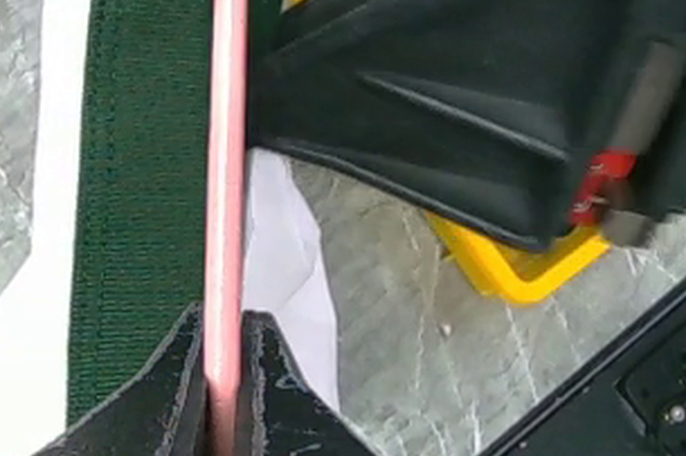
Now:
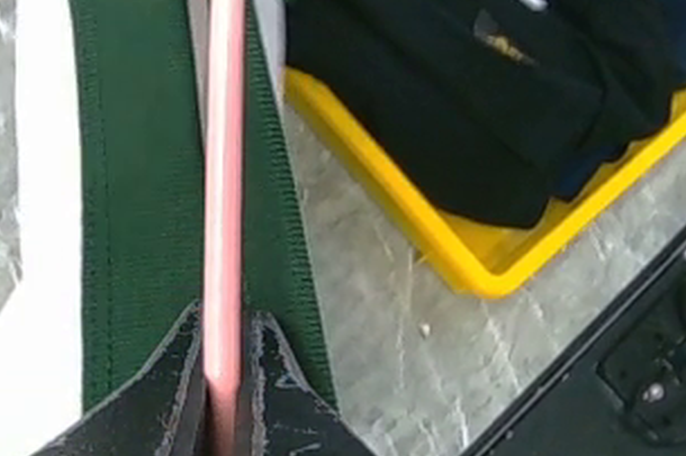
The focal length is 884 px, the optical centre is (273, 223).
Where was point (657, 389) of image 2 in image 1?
[679, 411]
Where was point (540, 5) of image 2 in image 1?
hidden
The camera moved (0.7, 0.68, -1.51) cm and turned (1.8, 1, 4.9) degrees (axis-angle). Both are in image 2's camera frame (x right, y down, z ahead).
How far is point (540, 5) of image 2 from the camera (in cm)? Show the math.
Same point in image 1: hidden, so can't triangulate
Depth by eye ≈ 58.0 cm
